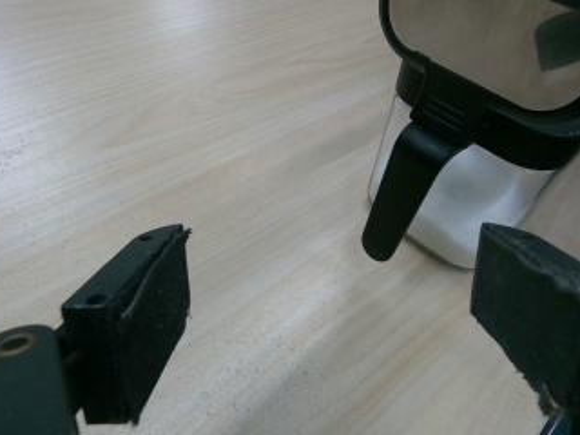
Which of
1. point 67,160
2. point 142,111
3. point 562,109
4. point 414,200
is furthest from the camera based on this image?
point 142,111

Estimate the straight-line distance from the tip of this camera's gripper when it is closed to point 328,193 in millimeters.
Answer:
107

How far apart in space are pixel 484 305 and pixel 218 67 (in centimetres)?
26.8

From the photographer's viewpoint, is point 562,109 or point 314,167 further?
point 314,167

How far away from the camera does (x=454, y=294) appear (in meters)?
0.179

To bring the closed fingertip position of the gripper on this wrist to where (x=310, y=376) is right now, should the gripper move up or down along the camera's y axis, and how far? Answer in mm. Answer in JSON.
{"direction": "down", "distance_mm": 53}

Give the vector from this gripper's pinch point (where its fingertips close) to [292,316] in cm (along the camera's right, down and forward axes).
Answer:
(-1.2, 3.4, 5.3)

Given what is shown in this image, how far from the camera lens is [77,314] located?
0.210ft

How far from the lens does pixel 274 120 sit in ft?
0.853

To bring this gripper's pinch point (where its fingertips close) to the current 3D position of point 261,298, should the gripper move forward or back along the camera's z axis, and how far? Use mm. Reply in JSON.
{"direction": "forward", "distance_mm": 57}

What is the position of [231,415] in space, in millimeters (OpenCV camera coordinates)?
(-21, 70, 138)

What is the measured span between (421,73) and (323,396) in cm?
12.4

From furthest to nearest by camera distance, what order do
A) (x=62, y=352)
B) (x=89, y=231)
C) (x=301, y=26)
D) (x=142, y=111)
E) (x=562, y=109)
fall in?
(x=301, y=26)
(x=142, y=111)
(x=89, y=231)
(x=562, y=109)
(x=62, y=352)

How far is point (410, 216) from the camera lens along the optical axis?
0.482 feet

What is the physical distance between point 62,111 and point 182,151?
8.5 centimetres

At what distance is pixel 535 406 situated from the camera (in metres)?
0.147

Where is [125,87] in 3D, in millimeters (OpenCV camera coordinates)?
(-112, -89, 272)

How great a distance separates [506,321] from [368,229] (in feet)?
0.268

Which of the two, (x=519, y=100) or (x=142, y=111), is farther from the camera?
(x=142, y=111)

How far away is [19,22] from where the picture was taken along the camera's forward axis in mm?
324

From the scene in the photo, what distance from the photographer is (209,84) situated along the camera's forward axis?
0.285 m

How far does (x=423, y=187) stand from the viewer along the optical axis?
0.449ft

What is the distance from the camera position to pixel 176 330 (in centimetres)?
9.0

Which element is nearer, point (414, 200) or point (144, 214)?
point (414, 200)

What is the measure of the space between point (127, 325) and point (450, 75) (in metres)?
0.114

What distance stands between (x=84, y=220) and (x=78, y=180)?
1.17 inches

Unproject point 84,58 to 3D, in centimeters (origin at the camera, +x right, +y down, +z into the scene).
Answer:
(-15.2, -11.8, 29.4)
